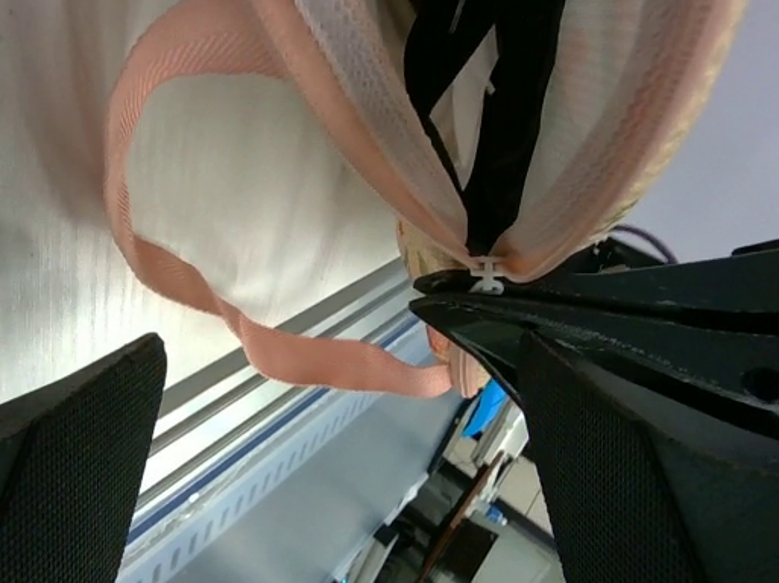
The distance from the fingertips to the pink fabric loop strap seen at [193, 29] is 79 millimeters.
